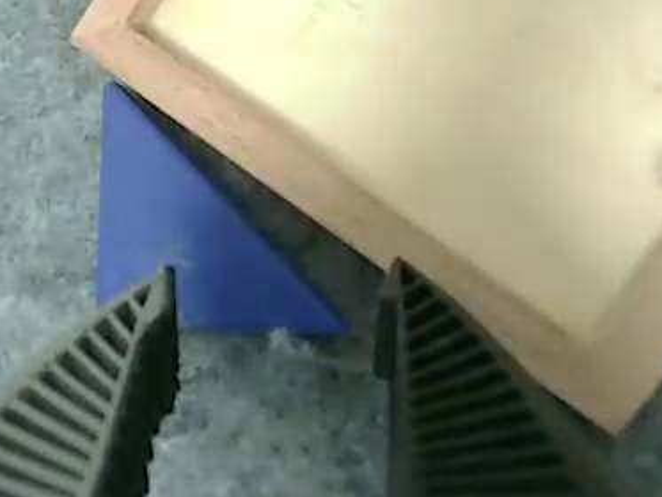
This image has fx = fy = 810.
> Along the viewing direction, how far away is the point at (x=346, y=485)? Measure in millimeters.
roughly 142 millimeters
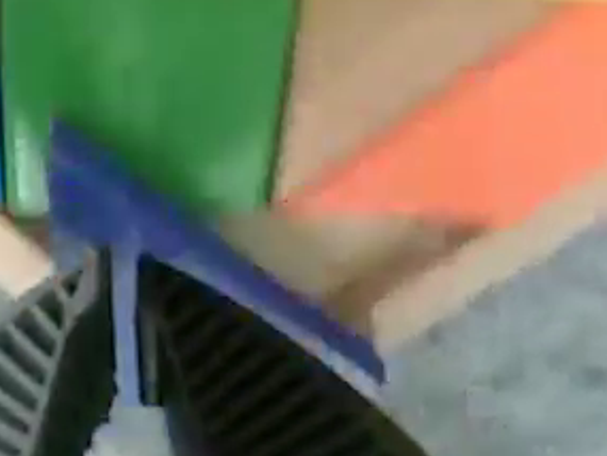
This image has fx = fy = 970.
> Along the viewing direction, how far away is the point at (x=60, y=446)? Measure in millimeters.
roughly 99 millimeters
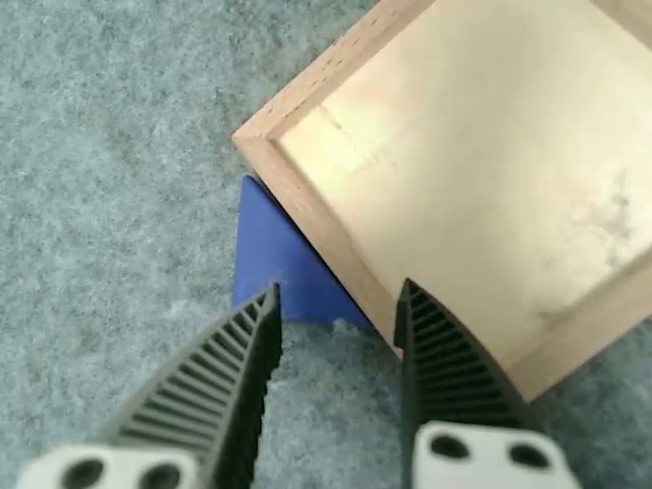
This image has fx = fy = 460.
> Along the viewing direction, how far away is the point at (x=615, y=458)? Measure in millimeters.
roughly 123 millimeters
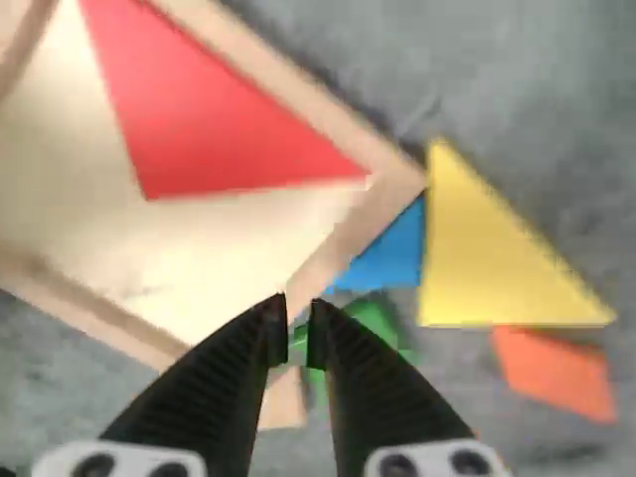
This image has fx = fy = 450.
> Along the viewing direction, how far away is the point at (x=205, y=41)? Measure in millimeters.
roughly 120 millimeters
